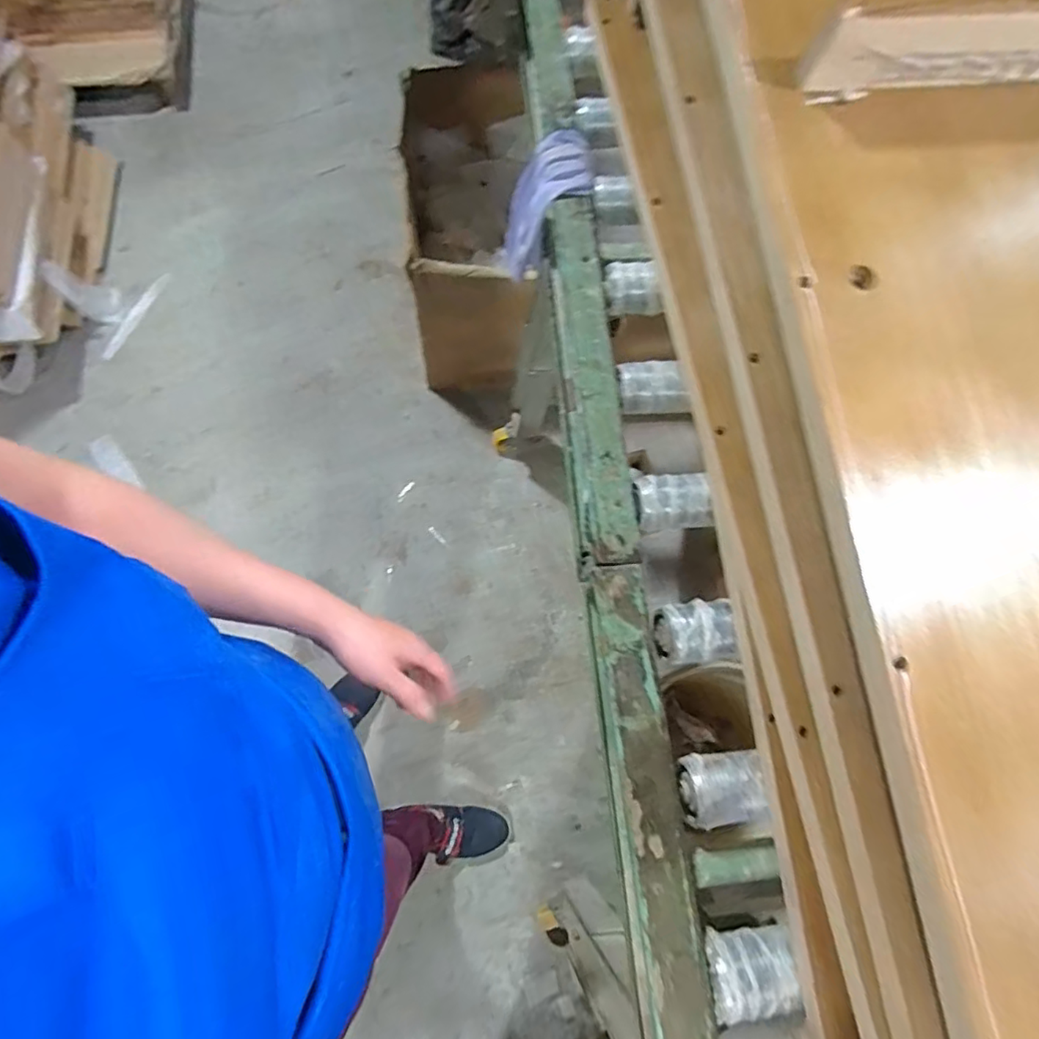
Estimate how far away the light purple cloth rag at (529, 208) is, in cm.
88.8
